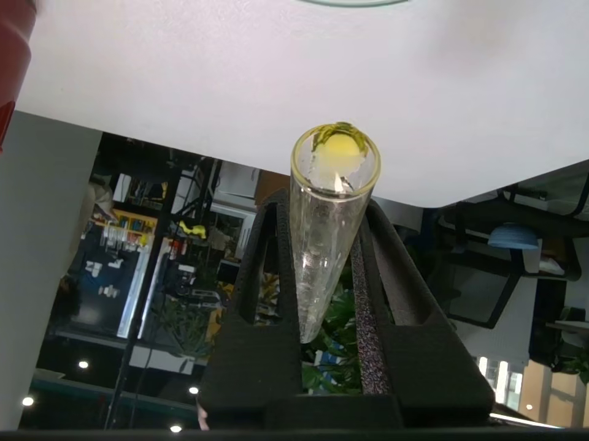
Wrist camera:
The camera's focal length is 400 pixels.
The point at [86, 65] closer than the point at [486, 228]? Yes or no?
yes
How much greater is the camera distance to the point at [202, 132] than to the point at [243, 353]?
33.0 cm
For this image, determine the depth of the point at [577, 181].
193.8 cm
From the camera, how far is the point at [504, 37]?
17.5 cm
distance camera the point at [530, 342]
298.8 cm
